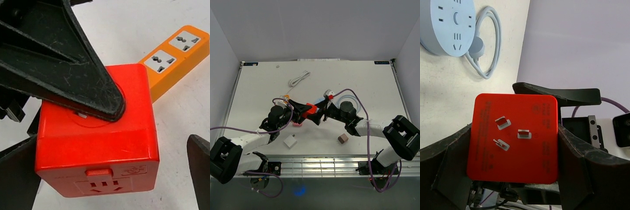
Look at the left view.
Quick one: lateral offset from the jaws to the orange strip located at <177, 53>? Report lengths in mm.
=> 74mm right
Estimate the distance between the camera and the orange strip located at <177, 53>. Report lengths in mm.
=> 338mm
